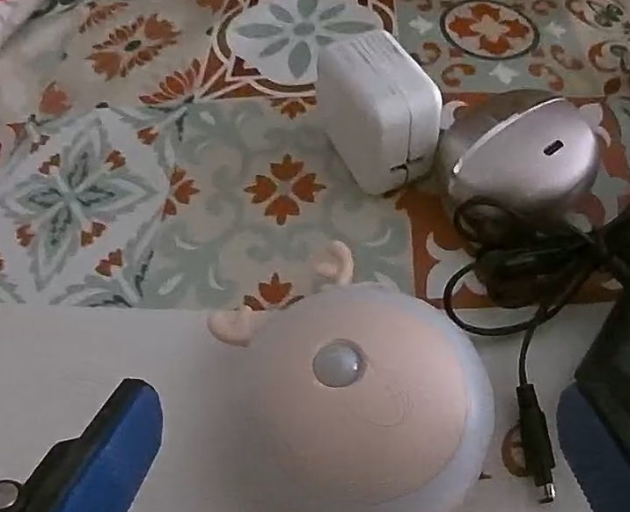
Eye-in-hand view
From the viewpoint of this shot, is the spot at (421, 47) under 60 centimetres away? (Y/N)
Y
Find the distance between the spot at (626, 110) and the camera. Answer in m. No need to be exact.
0.21 metres
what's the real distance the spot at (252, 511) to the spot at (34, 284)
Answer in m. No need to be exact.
0.12 metres
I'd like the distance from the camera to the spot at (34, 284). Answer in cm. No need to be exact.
19 centimetres
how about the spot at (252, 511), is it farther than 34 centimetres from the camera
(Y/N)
N
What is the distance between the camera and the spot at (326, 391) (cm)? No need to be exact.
13 centimetres
